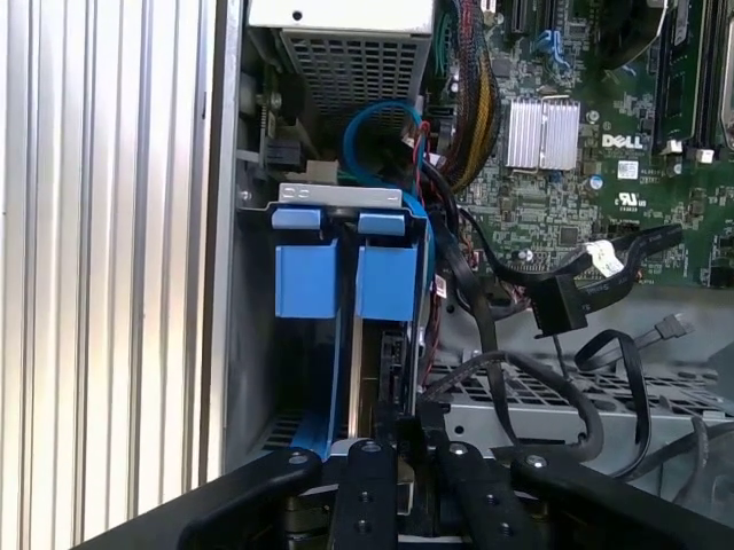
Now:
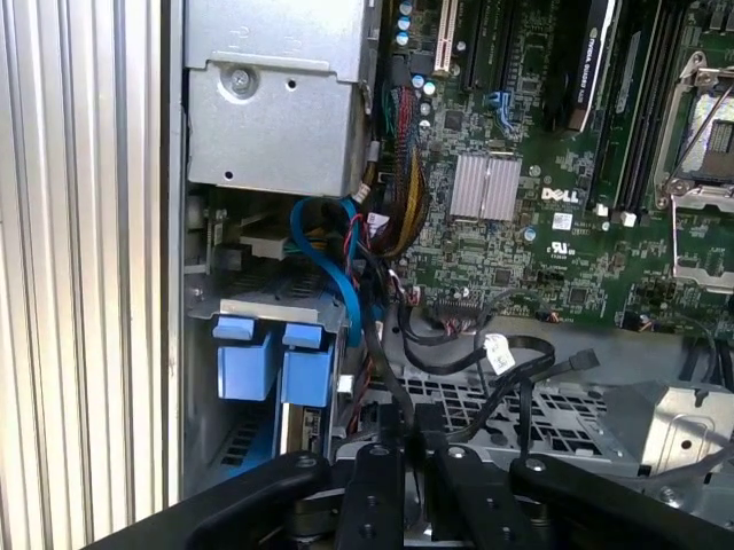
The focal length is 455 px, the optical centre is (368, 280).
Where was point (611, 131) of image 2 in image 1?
[672, 66]
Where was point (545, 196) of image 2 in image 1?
[606, 143]
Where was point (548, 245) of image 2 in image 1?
[616, 197]
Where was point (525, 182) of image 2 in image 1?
[583, 130]
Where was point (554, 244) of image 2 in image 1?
[622, 195]
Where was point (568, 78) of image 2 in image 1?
out of view
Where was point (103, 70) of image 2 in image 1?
[130, 48]
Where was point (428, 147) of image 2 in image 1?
hidden
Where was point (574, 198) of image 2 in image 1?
[637, 144]
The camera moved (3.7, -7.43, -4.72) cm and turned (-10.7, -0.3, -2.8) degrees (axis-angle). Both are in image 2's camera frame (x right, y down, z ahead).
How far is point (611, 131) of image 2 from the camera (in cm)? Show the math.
Match in image 1: (672, 66)
Lens distortion: small
Without the rotation = (672, 66) rotated by (10.7, 0.3, 2.8) degrees = (724, -32)
Disparity in y = -32 - 131 = -163 px
Pixels from centre = -32 - 280 = -312 px
Depth = (focal length · move down - pixels from centre · move ahead) / disparity = (455 · (-7.43) - (-312) · (-4.72)) / (-163) = (-3380.65 - 1472.64) / (-163) = -4853.29 / (-163) = 29.8 cm
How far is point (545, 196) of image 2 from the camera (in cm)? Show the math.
Match in image 1: (606, 143)
Lens distortion: small
Without the rotation = (606, 143) rotated by (10.7, 0.3, 2.8) degrees = (637, 56)
Disparity in y = 56 - 196 = -140 px
Pixels from centre = 56 - 280 = -224 px
Depth = (focal length · move down - pixels from centre · move ahead) / disparity = (455 · (-7.43) - (-224) · (-4.72)) / (-140) = (-3380.65 - 1057.28) / (-140) = -4437.93 / (-140) = 31.7 cm
